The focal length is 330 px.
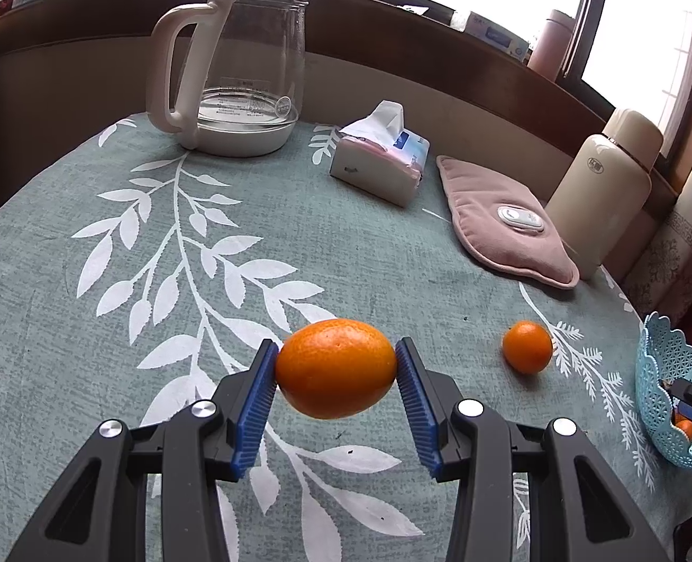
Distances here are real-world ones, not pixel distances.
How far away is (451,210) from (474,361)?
7.09 inches

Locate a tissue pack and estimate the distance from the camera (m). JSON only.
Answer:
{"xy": [382, 157], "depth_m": 0.311}

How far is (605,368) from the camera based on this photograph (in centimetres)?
25.0

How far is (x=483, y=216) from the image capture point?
32.5cm

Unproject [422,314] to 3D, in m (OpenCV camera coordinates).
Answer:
(0.056, 0.024, 0.232)

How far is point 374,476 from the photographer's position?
0.462 ft

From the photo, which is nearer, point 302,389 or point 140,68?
point 302,389

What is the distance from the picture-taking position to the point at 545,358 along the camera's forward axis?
0.663 feet

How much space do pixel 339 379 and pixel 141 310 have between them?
5.06 inches

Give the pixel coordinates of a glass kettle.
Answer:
(239, 72)

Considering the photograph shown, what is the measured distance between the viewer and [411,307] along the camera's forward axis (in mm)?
232

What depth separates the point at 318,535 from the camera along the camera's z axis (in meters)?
0.112

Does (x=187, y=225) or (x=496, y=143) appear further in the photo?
(x=496, y=143)

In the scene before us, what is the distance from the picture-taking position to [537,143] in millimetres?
515

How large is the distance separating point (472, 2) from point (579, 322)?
2.083 feet

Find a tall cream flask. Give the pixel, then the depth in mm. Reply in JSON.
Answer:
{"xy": [604, 189], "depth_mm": 306}

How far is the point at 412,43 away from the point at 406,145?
23.1cm

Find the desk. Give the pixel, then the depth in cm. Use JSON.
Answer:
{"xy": [128, 284], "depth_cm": 16.7}

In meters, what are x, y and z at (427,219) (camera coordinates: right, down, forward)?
(0.086, -0.064, 0.332)

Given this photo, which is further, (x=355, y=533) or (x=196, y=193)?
(x=196, y=193)

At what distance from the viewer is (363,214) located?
0.961 feet
